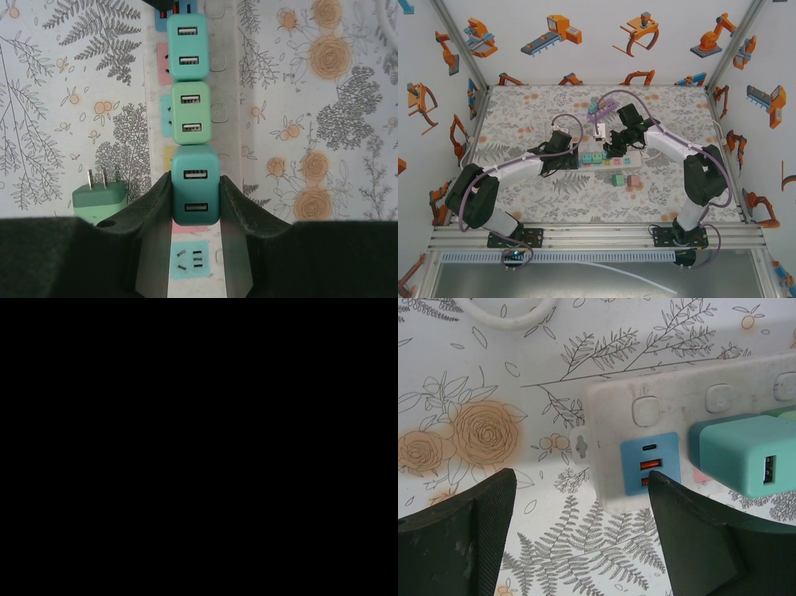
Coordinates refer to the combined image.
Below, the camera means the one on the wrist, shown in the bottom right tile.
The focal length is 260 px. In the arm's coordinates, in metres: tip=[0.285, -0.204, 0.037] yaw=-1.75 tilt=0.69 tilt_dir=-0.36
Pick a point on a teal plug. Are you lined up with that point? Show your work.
Teal plug: at (739, 454)
Going straight down, the gripper lands at: (576, 462)
Gap right in the image ~ 0.059 m
Gap up in the image ~ 0.021 m
Image right, in the arm's axes = (cos(yaw), sin(yaw)) = (cos(-1.75), sin(-1.75)) = (-0.178, -0.984)
Image up, in the arm's axes = (-sin(yaw), cos(yaw)) = (0.984, -0.178)
Move = gap right * image right + gap up * image up = 0.059 * (-0.178, -0.984) + 0.021 * (0.984, -0.178) = (0.010, -0.062) m
Target = tip + move = (0.285, -0.204) + (0.010, -0.062) = (0.295, -0.266) m
Distance to move = sqrt(0.010**2 + (-0.062)**2) = 0.063 m
Lined up (within 0.02 m)? 0.063 >= 0.02, so no
